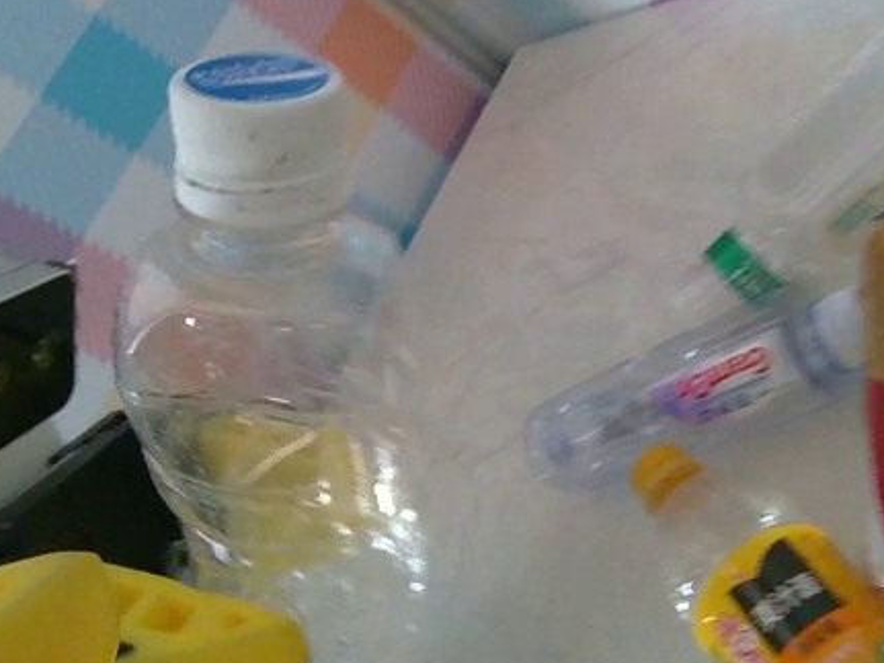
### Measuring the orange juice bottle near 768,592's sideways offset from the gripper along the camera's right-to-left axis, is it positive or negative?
negative

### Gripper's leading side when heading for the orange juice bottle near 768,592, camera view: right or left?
right

